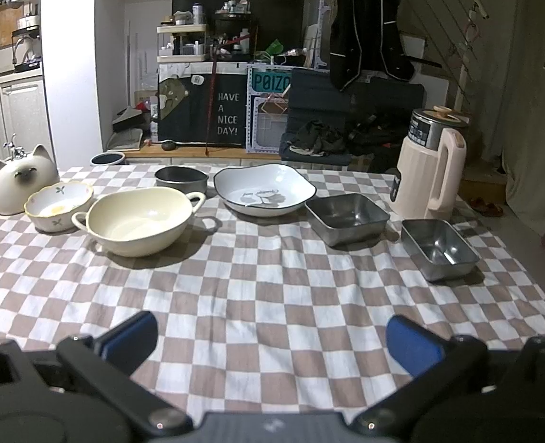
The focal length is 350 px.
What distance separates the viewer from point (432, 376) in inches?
2.63

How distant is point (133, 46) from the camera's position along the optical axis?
234.0 cm

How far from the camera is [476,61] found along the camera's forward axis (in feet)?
6.994

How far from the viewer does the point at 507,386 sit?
56 millimetres

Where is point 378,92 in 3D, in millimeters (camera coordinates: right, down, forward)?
(671, -822, 2083)

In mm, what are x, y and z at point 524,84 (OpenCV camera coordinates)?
(2101, -1167, 2247)

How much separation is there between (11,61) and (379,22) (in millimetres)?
2918

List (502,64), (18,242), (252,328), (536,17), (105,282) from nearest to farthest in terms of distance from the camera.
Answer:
(252,328), (105,282), (18,242), (536,17), (502,64)

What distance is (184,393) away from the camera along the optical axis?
0.336 metres

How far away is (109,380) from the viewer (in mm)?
66

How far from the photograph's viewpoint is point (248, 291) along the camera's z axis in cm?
48.8

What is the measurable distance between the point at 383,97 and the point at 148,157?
1621mm

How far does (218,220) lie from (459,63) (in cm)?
225.7

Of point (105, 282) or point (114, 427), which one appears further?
point (105, 282)

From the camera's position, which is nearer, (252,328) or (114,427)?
(114,427)

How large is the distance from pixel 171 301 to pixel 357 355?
0.831 ft

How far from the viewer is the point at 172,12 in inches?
86.47

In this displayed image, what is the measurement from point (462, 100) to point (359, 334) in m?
2.396

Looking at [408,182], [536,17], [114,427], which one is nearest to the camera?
[114,427]

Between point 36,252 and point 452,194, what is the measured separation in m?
0.745

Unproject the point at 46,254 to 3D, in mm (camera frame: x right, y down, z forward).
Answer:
(-386, 54, 517)

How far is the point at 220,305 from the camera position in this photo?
1.504ft

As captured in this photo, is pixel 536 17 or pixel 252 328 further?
pixel 536 17
